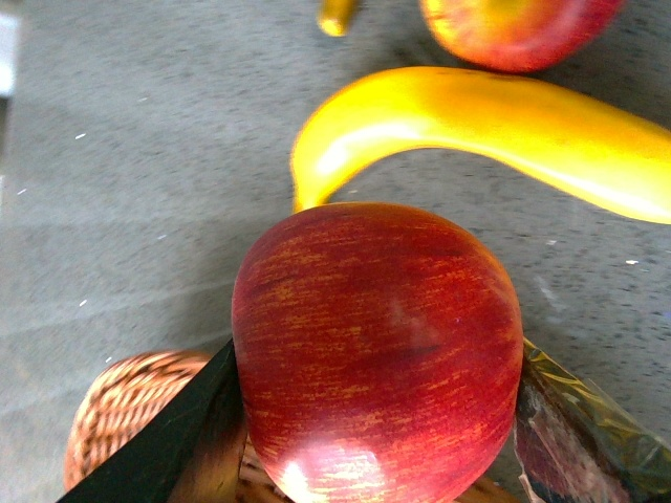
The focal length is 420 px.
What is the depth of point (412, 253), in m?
0.078
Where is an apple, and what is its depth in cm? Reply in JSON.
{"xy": [379, 325], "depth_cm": 7.1}
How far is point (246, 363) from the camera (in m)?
0.080
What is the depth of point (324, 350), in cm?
7.2
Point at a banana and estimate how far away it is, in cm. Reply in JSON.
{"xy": [333, 28], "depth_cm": 24.7}
